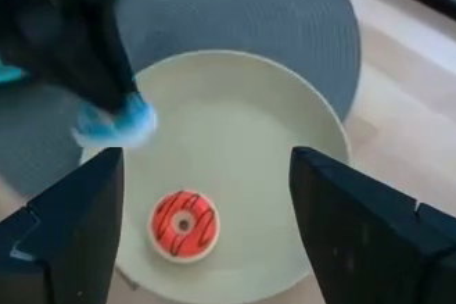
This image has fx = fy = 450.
Is the tiny orange-frosted donut seen at 183,222 too wide to grasp if the fingers open to 31 mm? (Y/N) Answer: Y
in the photo, does the tiny orange-frosted donut seen at 183,222 have to go down or up to get to the beige plate seen at 241,111? Answer: Up
